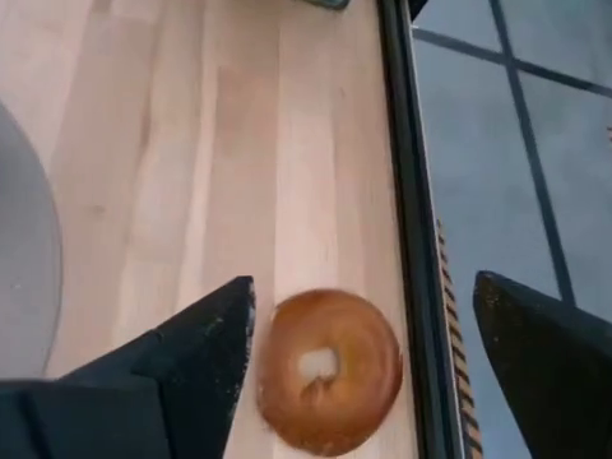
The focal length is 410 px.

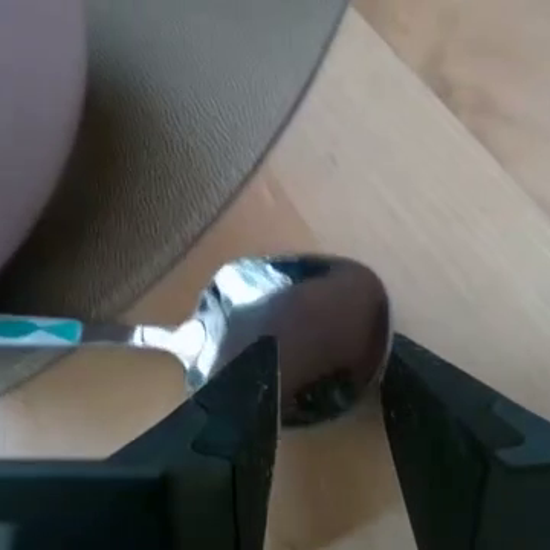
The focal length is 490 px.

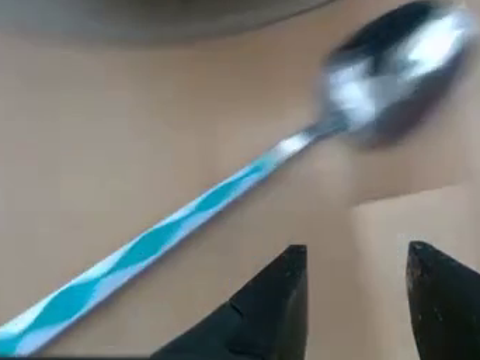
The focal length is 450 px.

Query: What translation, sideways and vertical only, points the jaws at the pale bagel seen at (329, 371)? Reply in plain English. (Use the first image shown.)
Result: Move the gripper 3 millimeters left and 117 millimeters down.
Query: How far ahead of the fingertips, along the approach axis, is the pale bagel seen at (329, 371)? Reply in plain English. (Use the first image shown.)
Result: Roughly 112 millimeters ahead of the tips.
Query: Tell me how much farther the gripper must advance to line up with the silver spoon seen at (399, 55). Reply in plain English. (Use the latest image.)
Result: About 72 millimeters along the axis.
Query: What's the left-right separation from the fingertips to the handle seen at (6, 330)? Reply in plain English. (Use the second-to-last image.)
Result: 90 millimeters left to line up with the handle seen at (6, 330).
